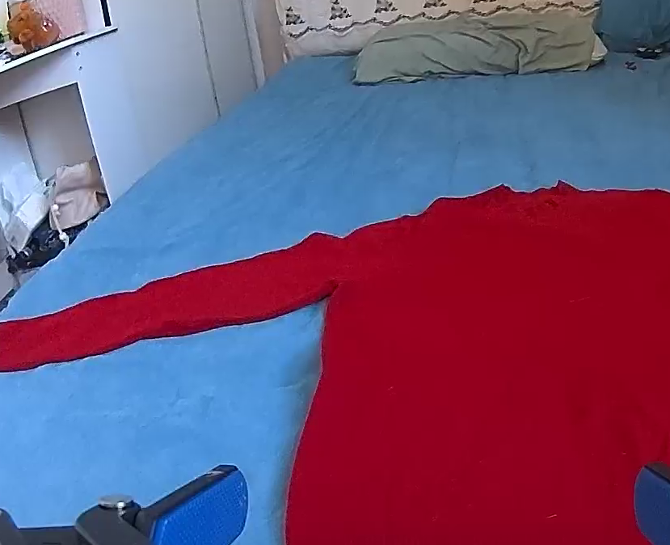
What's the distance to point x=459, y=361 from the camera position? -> about 17.8 inches
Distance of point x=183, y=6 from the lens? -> about 61.4 inches
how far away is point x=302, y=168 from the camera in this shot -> about 37.4 inches
